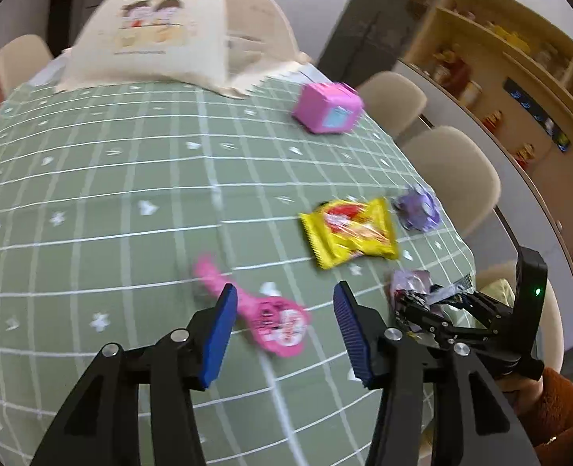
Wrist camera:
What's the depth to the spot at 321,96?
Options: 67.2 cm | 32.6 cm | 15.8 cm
32.6 cm
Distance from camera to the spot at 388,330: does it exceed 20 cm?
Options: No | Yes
No
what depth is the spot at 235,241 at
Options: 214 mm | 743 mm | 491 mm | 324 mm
214 mm
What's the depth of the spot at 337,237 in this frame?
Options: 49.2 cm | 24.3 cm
24.3 cm
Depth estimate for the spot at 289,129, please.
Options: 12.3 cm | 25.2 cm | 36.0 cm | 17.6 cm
36.0 cm
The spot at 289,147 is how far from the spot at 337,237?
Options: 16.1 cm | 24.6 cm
16.1 cm
